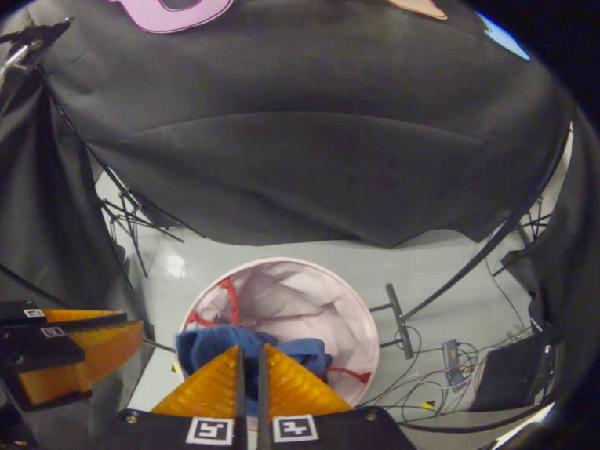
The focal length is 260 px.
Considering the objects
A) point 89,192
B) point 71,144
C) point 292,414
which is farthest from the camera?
point 89,192

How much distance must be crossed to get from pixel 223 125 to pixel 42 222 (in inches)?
24.53

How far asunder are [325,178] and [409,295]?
625mm

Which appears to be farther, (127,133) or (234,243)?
(234,243)

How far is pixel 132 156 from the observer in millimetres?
614

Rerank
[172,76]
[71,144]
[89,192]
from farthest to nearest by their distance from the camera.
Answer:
[89,192], [71,144], [172,76]

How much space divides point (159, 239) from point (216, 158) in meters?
0.608

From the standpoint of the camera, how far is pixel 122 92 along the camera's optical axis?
0.431m

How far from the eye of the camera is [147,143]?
0.575 meters

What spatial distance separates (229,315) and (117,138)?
65.0 centimetres

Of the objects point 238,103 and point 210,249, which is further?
point 210,249

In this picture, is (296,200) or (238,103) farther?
(296,200)

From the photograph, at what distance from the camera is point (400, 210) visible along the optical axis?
29.07 inches

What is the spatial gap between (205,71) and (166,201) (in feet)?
1.776

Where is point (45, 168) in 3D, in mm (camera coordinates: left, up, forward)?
(724, 228, 429)

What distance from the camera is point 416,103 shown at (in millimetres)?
443

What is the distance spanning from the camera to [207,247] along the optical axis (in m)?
0.988

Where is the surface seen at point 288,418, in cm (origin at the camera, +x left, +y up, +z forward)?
(-0.1, -7.4, 6.1)

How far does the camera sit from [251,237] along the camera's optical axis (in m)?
0.935

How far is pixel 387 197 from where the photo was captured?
0.696 m

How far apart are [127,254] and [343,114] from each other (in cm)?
105.6

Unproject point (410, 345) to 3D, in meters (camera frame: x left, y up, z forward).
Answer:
(-0.453, -0.494, 0.793)

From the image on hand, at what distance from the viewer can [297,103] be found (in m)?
0.494
